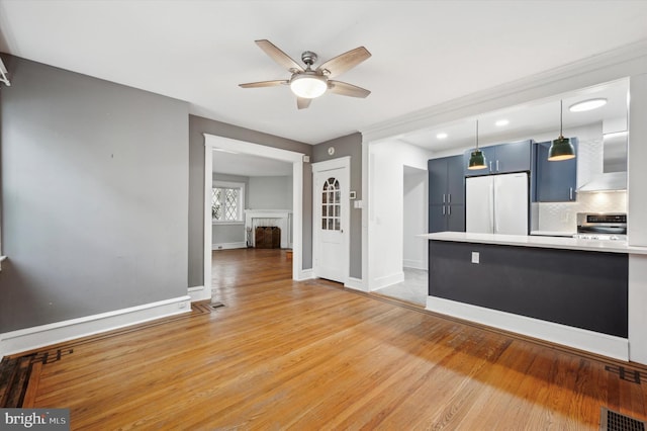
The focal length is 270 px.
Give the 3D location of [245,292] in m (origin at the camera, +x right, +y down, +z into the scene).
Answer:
(-1.22, 1.21, 4.23)

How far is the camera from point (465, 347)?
252 centimetres

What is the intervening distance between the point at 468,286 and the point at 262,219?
25.4 ft

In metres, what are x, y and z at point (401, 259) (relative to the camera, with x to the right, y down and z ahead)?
(1.46, 0.82, 5.07)

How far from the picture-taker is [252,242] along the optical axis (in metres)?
9.80

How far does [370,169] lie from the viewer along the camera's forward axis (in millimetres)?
4422

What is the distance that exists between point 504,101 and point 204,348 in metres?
3.93

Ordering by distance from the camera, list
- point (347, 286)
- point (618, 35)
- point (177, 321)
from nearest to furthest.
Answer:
point (618, 35) < point (177, 321) < point (347, 286)

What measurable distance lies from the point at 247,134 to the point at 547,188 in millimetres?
5012

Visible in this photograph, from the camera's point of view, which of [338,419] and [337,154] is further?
[337,154]

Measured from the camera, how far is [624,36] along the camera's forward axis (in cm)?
212

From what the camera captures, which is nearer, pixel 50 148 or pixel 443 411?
pixel 443 411

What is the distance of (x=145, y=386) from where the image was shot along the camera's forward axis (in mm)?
1924

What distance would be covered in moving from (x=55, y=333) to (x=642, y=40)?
223 inches

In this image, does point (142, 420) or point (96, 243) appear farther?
point (96, 243)

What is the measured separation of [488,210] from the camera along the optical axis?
4.93 metres

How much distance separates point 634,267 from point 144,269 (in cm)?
470

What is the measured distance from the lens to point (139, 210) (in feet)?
9.98

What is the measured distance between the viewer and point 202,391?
1883 millimetres

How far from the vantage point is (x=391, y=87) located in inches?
117

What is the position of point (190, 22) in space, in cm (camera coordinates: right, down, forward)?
(-98, -142, 200)

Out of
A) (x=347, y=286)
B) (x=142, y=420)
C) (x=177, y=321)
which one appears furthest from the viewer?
(x=347, y=286)

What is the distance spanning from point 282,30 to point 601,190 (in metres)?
4.84
